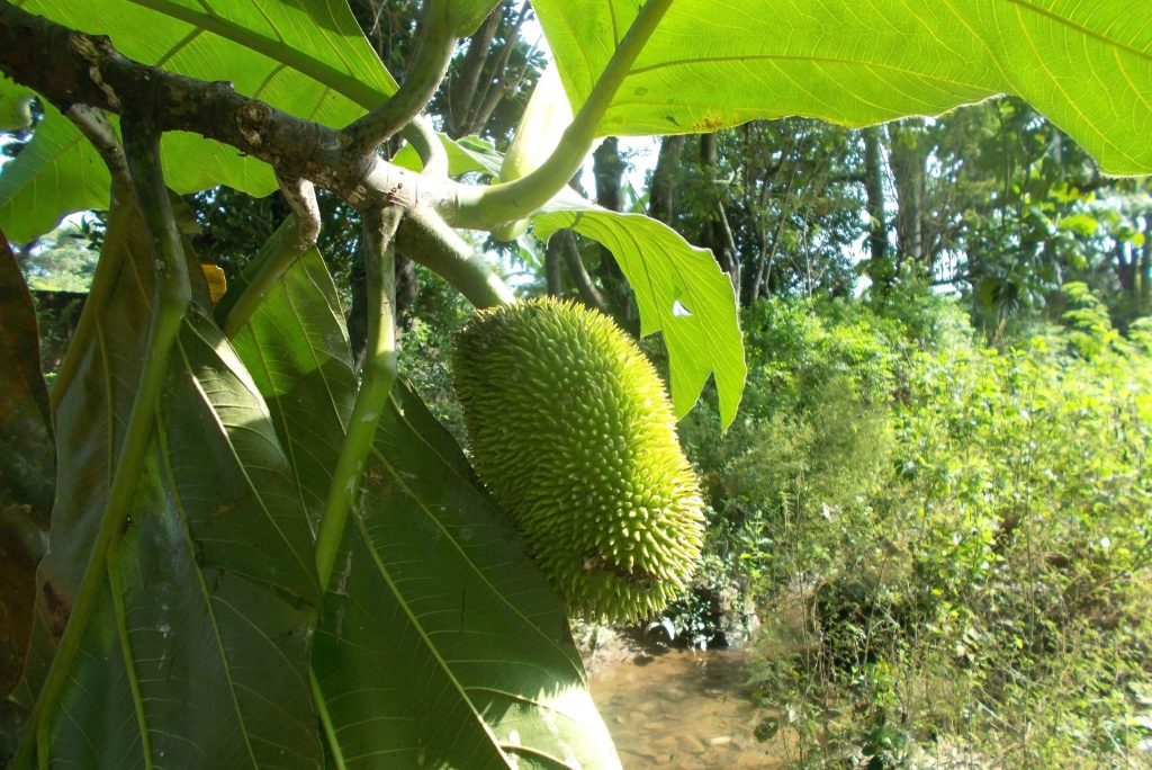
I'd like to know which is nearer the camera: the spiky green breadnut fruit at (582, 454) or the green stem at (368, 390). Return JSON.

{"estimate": "green stem"}

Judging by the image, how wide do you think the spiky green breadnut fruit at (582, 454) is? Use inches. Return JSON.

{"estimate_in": 3.8}

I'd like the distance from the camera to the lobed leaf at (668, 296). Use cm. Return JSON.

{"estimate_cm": 65.8}

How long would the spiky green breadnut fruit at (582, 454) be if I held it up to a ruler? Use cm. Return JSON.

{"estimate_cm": 16.7}

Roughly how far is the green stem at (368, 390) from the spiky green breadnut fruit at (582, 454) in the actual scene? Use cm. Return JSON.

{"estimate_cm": 12.7}

